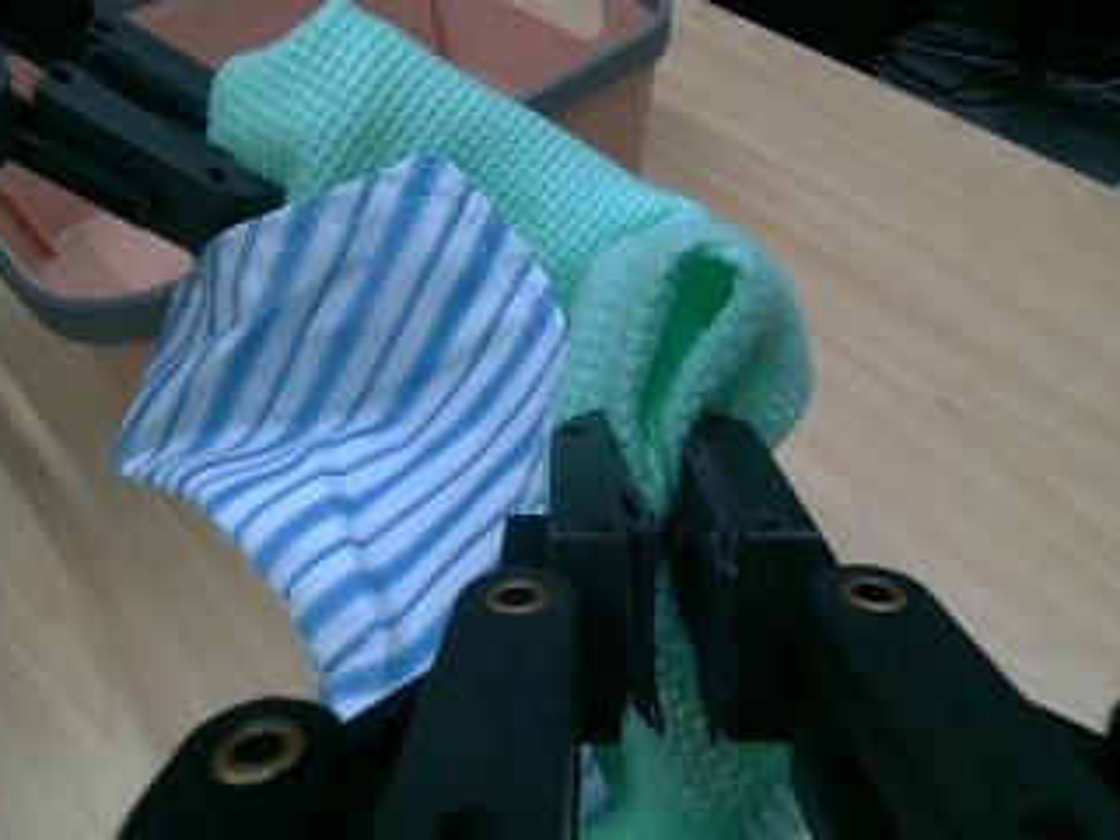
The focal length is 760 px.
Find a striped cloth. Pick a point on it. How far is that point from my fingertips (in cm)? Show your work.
Where the fingertips would meet: at (643, 463), depth ≈ 11.2 cm
Striped cloth: at (341, 414), depth ≈ 13.3 cm
Ahead = object depth - fingertip depth = 13.3 - 11.2 = 2.1 cm
Right of the fingertips ≈ -5.1 cm
Down from the fingertips ≈ -0.7 cm
Distance = √(ahead² + right² + down²) = √(2.1² + (-5.1)² + (-0.7)²) = 5.6 cm
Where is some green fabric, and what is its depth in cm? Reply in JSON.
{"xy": [341, 103], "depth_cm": 12.9}
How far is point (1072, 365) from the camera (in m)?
0.315
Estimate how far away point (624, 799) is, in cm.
8.7
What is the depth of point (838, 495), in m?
0.278
